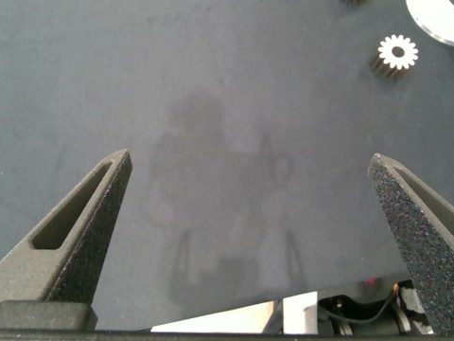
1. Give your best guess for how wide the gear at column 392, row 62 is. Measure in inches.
My estimate is 1.5 in.
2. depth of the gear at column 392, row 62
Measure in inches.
About 13.0 in from the camera.
